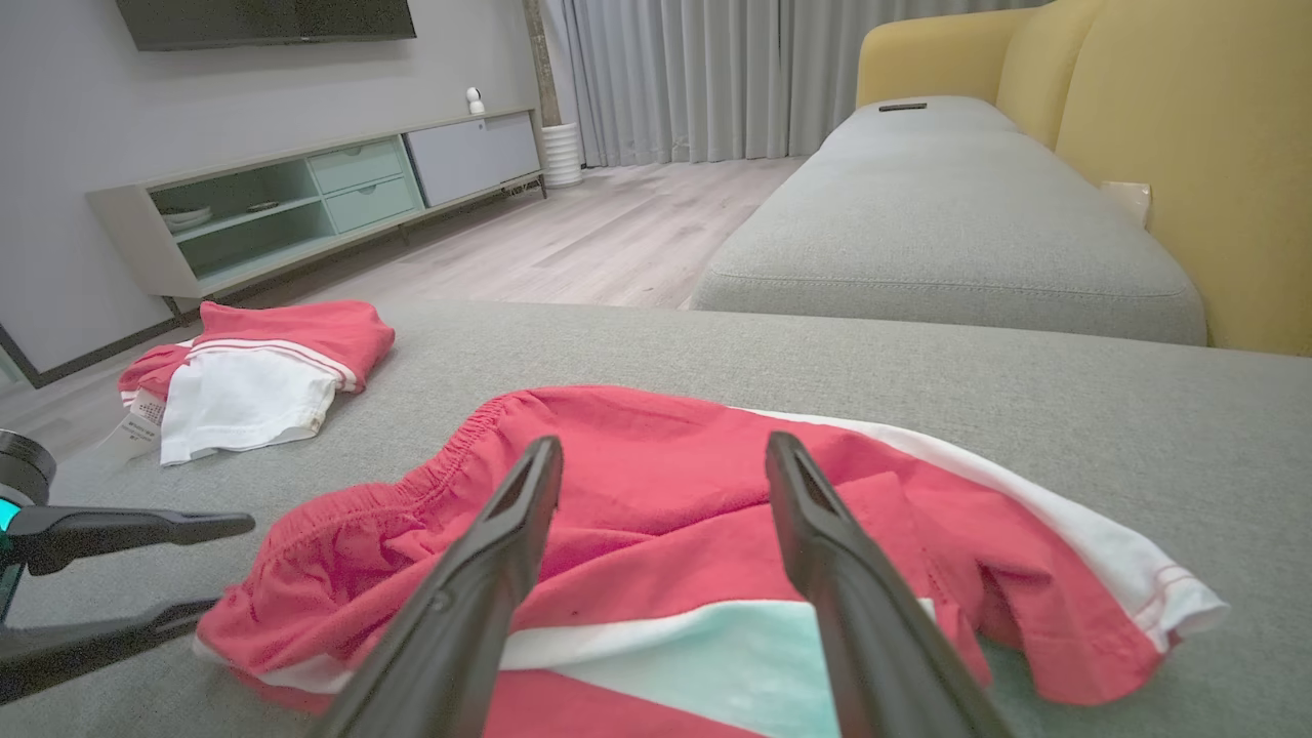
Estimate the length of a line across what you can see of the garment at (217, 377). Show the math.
Real size: about 22.2 cm
Endpoints: (121, 396), (392, 343)
Size in pixels = sqrt((392 - 121)^2 + (396 - 343)^2) = 276 px
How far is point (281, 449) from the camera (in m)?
0.332
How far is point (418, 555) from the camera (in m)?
0.198
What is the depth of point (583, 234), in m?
2.275
